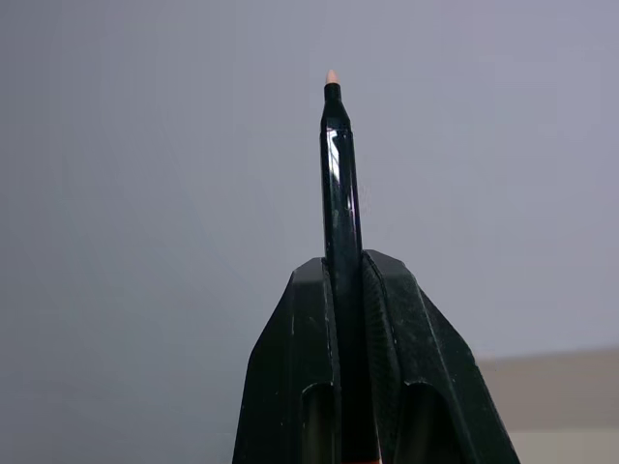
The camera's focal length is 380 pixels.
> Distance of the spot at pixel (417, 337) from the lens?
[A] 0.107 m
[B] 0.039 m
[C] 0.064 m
[C]
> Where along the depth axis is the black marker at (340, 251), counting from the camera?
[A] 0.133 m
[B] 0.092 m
[B]
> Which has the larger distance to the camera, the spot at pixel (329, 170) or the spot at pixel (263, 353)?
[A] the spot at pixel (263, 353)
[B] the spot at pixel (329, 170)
[B]
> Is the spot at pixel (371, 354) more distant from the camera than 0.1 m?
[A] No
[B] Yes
[A]
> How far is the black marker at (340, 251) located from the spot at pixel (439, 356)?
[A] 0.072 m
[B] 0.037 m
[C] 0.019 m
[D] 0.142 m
[B]
